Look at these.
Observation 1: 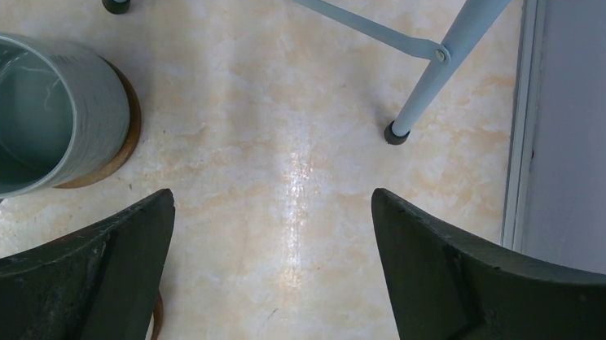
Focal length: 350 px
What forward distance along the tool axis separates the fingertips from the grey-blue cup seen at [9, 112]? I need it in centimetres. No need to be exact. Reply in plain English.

Along where the gripper points, the separation between its tips and the grey-blue cup seen at [9, 112] is 10 cm.

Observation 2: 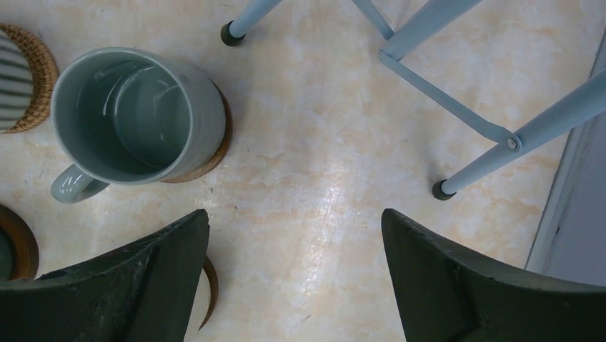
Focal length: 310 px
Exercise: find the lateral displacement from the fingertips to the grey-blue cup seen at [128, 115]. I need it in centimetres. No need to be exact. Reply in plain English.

Measured sideways from the fingers, the position of the grey-blue cup seen at [128, 115] is 15 cm left.

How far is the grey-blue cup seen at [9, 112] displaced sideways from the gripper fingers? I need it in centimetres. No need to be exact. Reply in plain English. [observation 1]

The lateral shift required before the jaws line up with the grey-blue cup seen at [9, 112] is 20 cm left.

